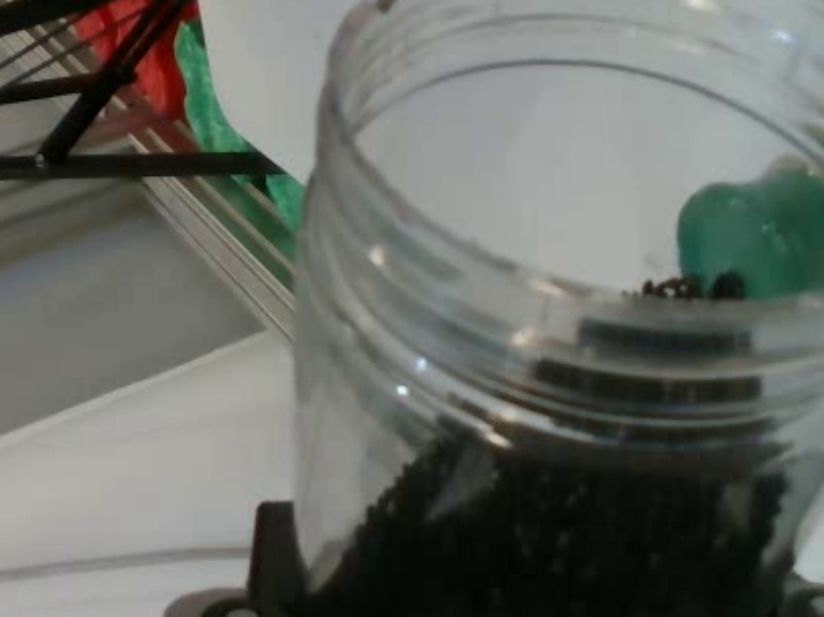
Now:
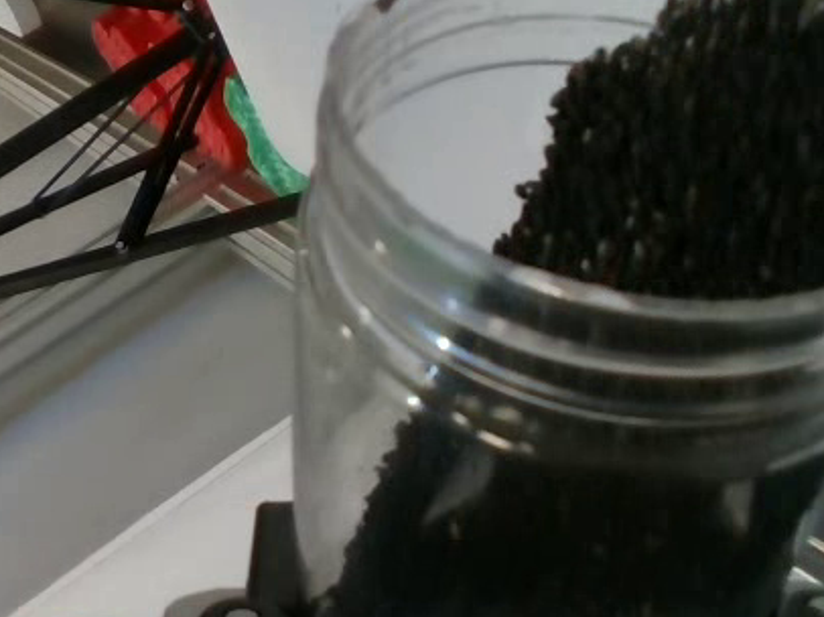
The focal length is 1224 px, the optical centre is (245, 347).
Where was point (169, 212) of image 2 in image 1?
[93, 140]
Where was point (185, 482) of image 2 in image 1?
[46, 411]
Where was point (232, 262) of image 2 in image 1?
[141, 208]
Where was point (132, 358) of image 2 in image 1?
[19, 276]
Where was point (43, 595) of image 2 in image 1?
out of view
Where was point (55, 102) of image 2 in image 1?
out of view
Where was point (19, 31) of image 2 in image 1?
out of view
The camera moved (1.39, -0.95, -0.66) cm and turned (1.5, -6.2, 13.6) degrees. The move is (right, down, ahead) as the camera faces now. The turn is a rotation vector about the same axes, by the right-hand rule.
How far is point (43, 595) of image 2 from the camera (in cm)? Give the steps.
Match in image 1: out of view, so can't triangulate
Depth ≈ 92.3 cm
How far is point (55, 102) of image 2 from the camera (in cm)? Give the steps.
Match in image 1: out of view, so can't triangulate
Depth ≈ 155.2 cm
